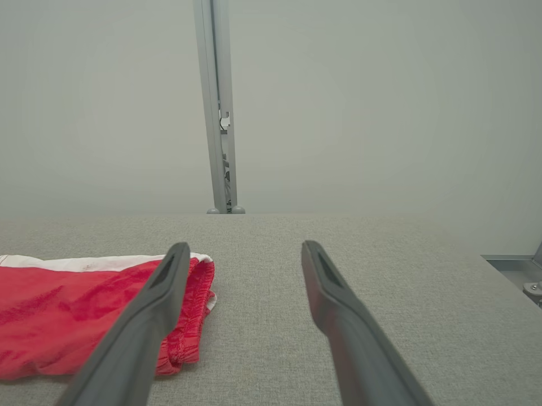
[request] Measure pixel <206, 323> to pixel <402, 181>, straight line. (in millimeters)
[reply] 699 millimeters
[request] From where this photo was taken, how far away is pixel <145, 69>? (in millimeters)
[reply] 653 millimeters
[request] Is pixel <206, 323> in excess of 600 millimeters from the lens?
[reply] No
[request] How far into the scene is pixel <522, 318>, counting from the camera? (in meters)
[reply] 0.300 meters
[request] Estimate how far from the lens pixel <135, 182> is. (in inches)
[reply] 29.8 inches
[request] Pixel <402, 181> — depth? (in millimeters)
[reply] 795 millimeters
